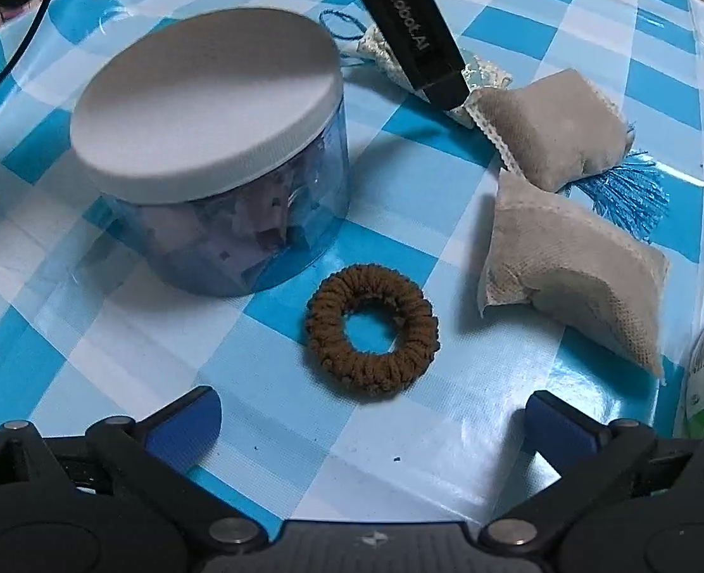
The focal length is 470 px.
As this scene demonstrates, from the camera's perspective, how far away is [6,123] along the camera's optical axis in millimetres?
258

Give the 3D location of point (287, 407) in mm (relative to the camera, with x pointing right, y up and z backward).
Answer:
(-22, -41, -156)

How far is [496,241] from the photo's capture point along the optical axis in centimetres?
16.1

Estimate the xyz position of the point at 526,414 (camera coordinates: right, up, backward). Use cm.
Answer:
(5.6, -4.2, -14.2)

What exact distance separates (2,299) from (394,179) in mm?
199

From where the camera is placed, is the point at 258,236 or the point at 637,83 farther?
the point at 637,83

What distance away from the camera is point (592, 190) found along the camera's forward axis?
19.7 cm

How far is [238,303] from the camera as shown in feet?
0.582

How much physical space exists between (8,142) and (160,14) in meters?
0.161

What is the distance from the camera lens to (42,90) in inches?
10.77

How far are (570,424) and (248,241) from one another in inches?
4.49

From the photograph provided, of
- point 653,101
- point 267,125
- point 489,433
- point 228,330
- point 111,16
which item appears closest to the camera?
point 267,125

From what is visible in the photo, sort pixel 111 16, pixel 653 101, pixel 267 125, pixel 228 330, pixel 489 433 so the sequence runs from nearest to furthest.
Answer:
pixel 267 125 < pixel 489 433 < pixel 228 330 < pixel 653 101 < pixel 111 16

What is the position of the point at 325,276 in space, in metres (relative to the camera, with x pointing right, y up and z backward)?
(-0.010, 0.004, -0.182)

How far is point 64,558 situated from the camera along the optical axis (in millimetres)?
44

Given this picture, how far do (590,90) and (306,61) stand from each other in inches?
6.44

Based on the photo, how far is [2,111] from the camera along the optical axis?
0.261m

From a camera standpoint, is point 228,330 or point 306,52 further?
point 228,330

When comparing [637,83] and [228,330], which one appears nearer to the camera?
[228,330]

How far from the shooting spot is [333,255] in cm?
18.7

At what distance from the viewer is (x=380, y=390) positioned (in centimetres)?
15.5

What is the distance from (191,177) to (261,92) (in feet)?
0.116

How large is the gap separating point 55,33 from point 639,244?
424 mm
